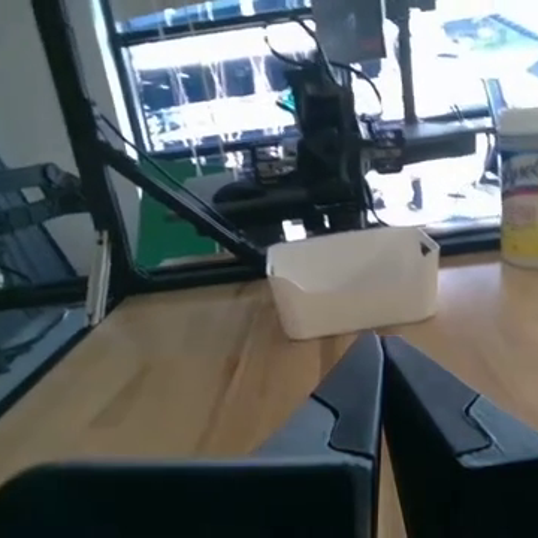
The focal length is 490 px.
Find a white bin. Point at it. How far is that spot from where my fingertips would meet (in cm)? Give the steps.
Where the fingertips would meet: pixel (387, 354), depth ≈ 10.9 cm
White bin: pixel (351, 301), depth ≈ 53.4 cm
Ahead = object depth - fingertip depth = 53.4 - 10.9 = 42.5 cm
Right of the fingertips ≈ 0.2 cm
Down from the fingertips ≈ 1.4 cm
Total distance = sqrt(ahead^2 + right^2 + down^2) = sqrt(42.5^2 + 0.2^2 + 1.4^2) = 42.5 cm
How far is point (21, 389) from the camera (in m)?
0.519
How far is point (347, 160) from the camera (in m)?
0.598
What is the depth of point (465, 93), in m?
3.676
